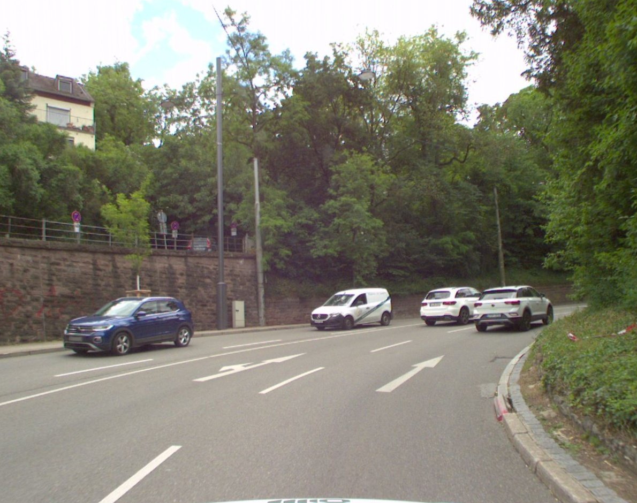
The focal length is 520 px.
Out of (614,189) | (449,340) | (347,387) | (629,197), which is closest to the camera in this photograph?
(629,197)

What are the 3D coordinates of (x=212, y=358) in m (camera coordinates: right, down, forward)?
(-2.74, 2.72, 13.01)

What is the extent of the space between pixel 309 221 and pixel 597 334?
2268cm

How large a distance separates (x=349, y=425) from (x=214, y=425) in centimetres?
166

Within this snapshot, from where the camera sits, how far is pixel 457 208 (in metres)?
37.3

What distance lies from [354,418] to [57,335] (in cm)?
1625

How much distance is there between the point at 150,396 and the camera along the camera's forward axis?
794 cm

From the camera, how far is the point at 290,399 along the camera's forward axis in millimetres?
7643

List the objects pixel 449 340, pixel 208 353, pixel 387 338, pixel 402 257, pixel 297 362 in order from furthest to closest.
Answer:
1. pixel 402 257
2. pixel 387 338
3. pixel 449 340
4. pixel 208 353
5. pixel 297 362

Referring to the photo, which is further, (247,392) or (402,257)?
(402,257)

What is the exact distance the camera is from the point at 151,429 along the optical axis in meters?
5.92

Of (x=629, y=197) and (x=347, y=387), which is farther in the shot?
(x=347, y=387)

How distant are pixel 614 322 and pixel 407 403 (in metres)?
3.64

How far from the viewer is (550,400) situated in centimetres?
675

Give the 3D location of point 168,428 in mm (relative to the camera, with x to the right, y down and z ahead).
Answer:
(-1804, 2098, 5973)

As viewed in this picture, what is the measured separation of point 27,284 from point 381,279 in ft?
76.1

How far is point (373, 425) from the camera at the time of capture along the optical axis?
616cm

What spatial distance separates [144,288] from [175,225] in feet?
56.6

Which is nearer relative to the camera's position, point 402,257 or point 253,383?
point 253,383

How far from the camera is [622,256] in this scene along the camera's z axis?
23.0 feet

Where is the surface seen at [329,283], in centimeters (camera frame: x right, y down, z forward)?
(62, 211, 3330)

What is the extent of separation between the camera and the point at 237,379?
9.68 meters

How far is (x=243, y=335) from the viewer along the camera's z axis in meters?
20.8
